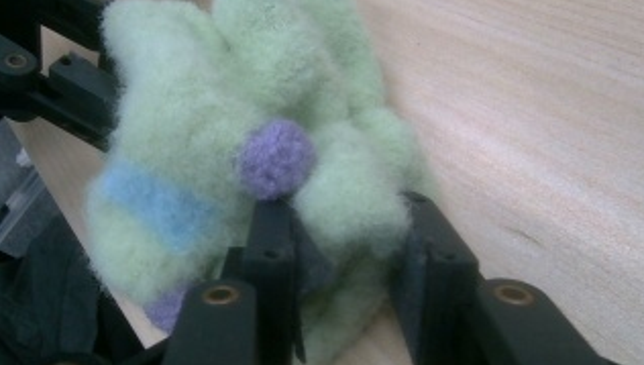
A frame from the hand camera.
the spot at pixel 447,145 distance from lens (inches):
5
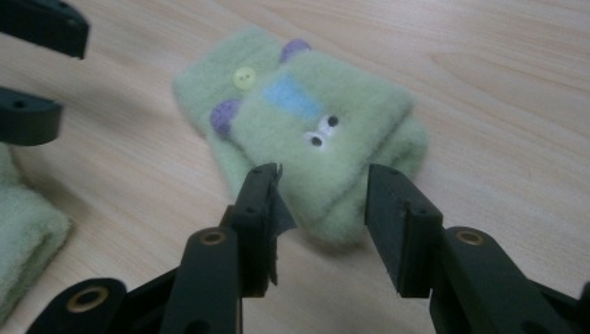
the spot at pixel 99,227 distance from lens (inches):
6
